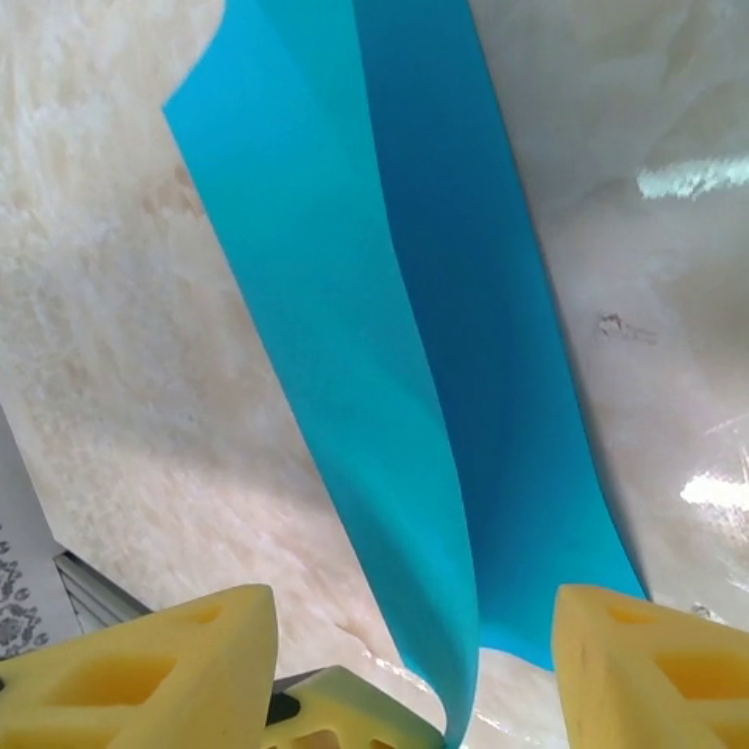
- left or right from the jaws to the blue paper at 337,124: Left.
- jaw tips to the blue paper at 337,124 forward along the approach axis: 4 inches.
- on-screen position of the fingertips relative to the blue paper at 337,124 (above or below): Below.
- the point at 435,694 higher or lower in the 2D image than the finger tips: Lower.
